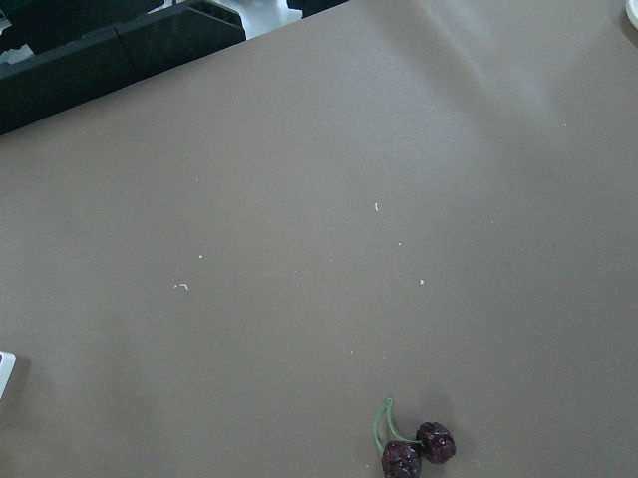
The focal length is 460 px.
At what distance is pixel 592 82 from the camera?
43.2 centimetres

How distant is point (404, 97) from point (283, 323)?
230 millimetres

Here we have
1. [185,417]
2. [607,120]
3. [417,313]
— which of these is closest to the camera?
[185,417]

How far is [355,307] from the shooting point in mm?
354

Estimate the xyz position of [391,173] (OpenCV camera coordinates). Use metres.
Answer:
(0.061, -0.058, 0.393)

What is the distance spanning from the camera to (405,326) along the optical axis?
0.350 meters

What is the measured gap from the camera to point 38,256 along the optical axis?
0.360 m

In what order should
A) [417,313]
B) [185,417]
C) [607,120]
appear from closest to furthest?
[185,417]
[417,313]
[607,120]

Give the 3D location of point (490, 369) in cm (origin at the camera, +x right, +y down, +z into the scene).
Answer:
(12.6, 9.5, 34.1)

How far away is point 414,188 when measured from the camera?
1.277 feet

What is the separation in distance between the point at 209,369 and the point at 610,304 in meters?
0.311

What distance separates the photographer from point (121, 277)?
0.356m

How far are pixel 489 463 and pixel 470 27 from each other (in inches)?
15.18

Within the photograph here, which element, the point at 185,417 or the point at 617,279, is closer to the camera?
the point at 185,417

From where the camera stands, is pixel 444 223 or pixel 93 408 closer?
pixel 93 408

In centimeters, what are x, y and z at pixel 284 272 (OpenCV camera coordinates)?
(-2.7, 2.4, 36.2)

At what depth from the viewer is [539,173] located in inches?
15.66

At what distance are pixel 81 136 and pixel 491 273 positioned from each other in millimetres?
360

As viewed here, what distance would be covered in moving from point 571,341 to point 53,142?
1.473 feet

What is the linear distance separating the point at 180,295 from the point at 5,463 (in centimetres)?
15.9

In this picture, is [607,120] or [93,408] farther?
[607,120]

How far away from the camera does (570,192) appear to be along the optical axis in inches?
15.45

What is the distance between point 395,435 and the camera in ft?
1.048
